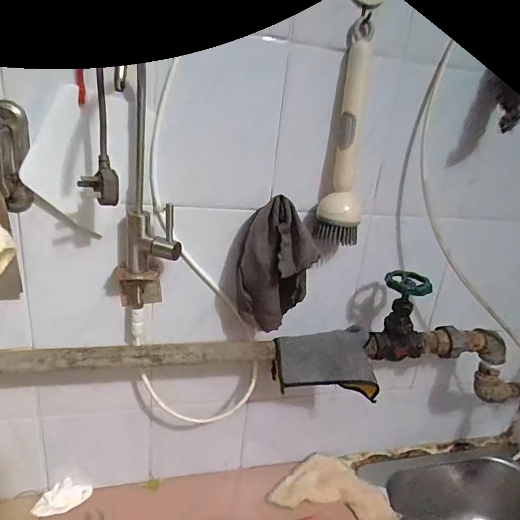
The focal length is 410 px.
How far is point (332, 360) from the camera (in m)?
0.511
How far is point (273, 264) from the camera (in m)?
0.475
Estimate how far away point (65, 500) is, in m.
0.590
